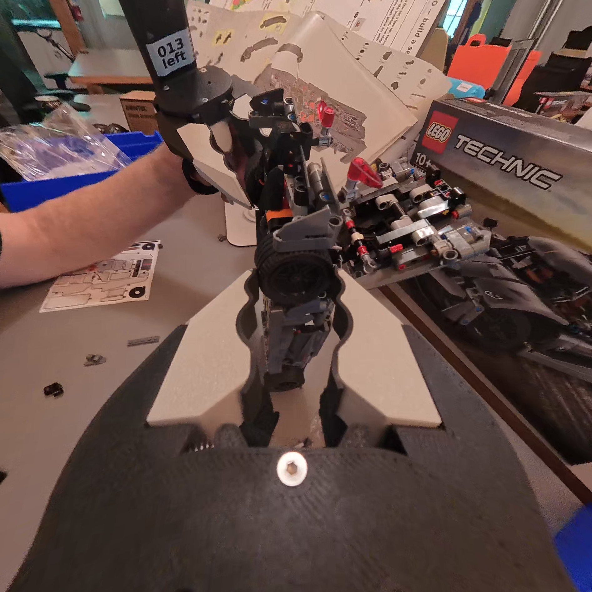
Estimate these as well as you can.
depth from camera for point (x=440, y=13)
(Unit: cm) 34.1 cm.
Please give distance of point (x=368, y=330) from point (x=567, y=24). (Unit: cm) 725.2 cm.
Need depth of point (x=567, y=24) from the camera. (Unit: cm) 399.6 cm.
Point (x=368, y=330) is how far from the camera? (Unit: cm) 9.0 cm.
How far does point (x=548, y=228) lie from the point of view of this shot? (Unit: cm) 24.6 cm.
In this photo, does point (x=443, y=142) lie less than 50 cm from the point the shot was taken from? Yep.
